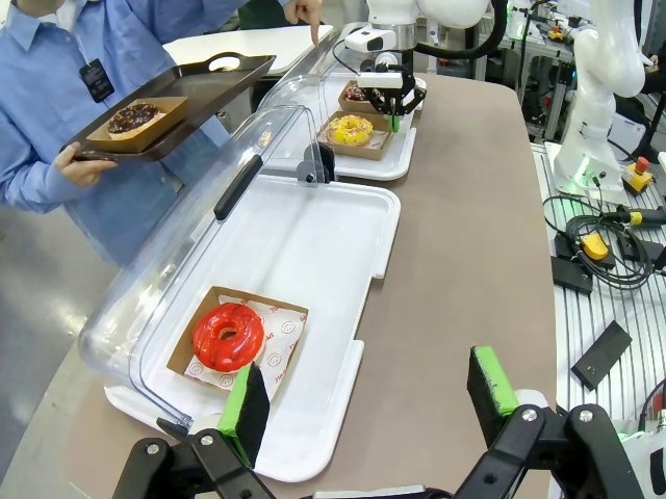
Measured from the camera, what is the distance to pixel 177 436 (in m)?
0.336

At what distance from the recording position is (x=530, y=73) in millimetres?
2231

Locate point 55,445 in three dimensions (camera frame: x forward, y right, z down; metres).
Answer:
(1.118, -1.152, 0.795)

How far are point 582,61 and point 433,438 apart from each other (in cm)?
88.4

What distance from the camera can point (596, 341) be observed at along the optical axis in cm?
55.5

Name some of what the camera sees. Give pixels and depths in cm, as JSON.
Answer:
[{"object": "red donut", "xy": [227, 336], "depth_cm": 44.7}]

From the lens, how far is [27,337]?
4.846ft

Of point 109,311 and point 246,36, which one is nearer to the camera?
point 109,311

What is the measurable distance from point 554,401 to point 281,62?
1.230 m

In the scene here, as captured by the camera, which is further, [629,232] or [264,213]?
[629,232]

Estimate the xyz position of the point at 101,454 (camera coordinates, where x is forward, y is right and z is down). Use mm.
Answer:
(362, -289, 251)

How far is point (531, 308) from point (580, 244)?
0.347 metres

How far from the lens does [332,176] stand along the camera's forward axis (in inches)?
24.87

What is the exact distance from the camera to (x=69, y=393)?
4.215 ft

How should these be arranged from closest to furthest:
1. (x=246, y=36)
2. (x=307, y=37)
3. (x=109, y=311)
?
1. (x=109, y=311)
2. (x=307, y=37)
3. (x=246, y=36)

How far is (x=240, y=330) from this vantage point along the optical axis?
0.442m

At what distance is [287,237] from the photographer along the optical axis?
580 mm

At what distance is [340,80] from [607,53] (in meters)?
0.681
